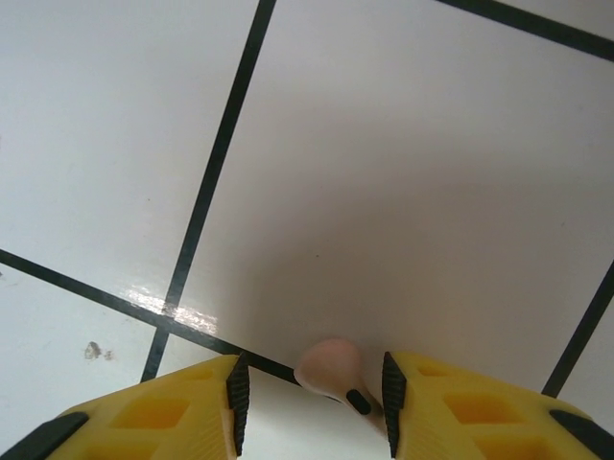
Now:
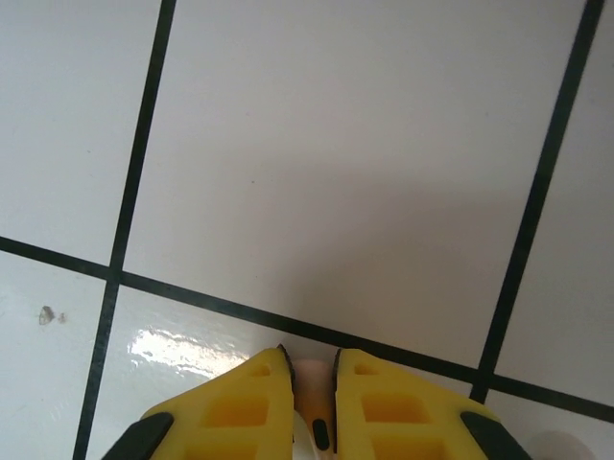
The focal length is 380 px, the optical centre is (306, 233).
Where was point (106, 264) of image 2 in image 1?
[159, 310]
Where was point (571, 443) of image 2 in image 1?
out of view
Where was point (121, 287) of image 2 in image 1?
[171, 335]
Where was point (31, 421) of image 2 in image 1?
hidden
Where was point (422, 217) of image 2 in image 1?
[483, 309]
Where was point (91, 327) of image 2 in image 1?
[138, 367]
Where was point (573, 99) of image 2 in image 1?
out of view
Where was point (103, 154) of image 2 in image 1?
[162, 203]
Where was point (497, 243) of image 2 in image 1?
[551, 344]
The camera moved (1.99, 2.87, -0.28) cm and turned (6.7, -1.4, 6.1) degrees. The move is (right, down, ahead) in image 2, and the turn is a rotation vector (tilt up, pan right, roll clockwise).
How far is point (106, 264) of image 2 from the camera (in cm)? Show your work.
Match in image 1: (159, 310)
Lens distortion: small
Without the rotation = (159, 310) rotated by (-6.7, 1.4, -6.1) degrees = (176, 372)
Shift in y = 372 − 264 = 108 px
Pixels from centre = 372 − 233 = 139 px
Depth = (focal length × move down − pixels from centre × move ahead) ÷ shift = (380 × 2.87 − 139 × (-0.28)) ÷ 108 = (1090.6 − (-38.92)) ÷ 108 = 1129.52 ÷ 108 = 10.5 cm
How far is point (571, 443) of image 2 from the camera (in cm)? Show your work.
Match in image 1: out of view, so can't triangulate
Depth by eye ≈ 9.1 cm
